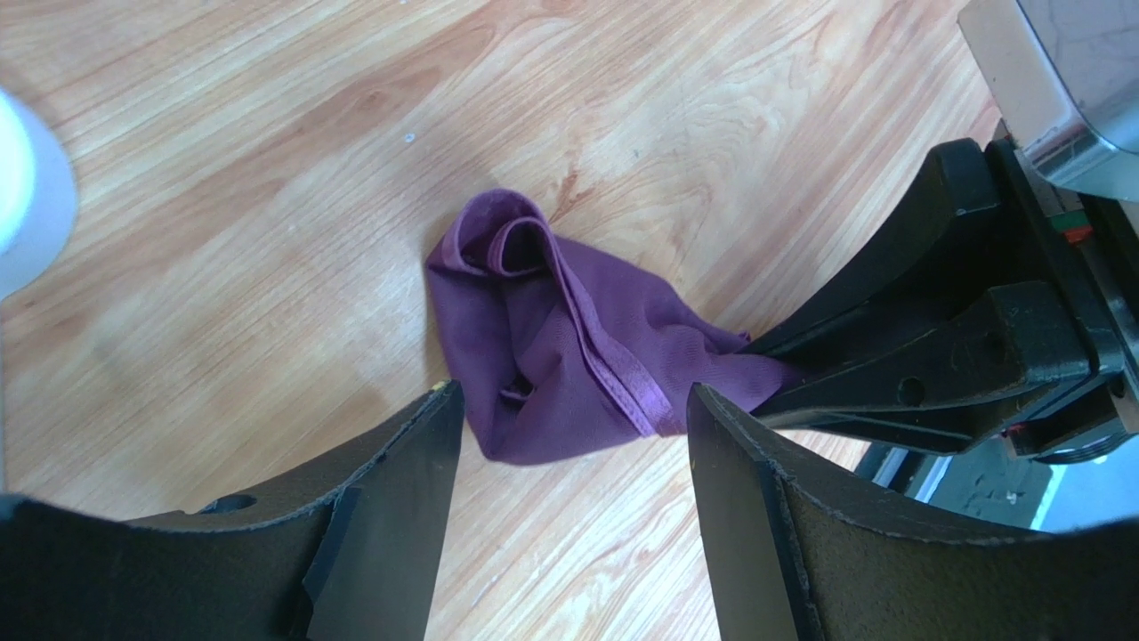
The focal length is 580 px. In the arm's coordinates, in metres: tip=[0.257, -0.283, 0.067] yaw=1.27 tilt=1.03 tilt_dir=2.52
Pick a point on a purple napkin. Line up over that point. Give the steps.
Purple napkin: pixel (579, 348)
Spot straight below the gripper: (506, 391)
Error right in the picture: about 0.013 m
Error up in the picture: about 0.015 m
Picture right, in the arm's axes = (cos(yaw), sin(yaw)) = (cos(1.27), sin(1.27)) = (0.296, 0.955)
Picture up, in the arm's axes = (-sin(yaw), cos(yaw)) = (-0.955, 0.296)
Move = error right * picture right + error up * picture up = 0.013 * (0.296, 0.955) + 0.015 * (-0.955, 0.296) = (-0.010, 0.017) m
Target = tip + move = (0.257, -0.283) + (-0.010, 0.017) = (0.247, -0.266) m
Length of the move = sqrt((-0.010)^2 + 0.017^2) = 0.01972 m
Already lined up (within 0.02 m)? 0.01972 < 0.02, so yes
